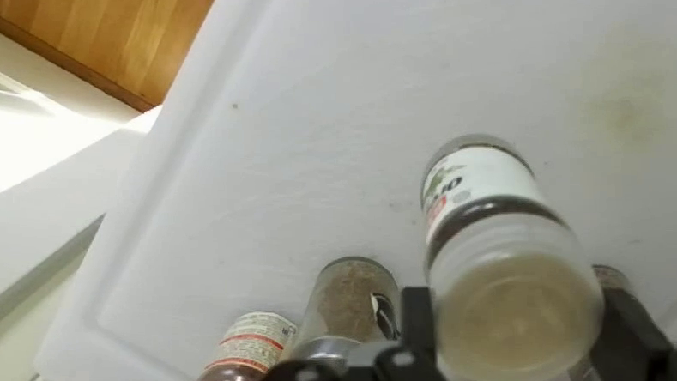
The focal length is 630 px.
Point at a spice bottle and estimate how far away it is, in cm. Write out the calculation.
Position in the image: (515, 287)
Edge pixels: (427, 271), (580, 248)
Span in the image = √((580 - 427)² + (271 - 248)²) = 155 px
Actual span ≈ 4.2 cm
Depth = focal length · actual span / span in the image = 630 · 4.2 / 155 = 17.1 cm
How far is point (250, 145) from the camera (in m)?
0.30
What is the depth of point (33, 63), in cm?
122.4
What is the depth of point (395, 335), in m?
0.29
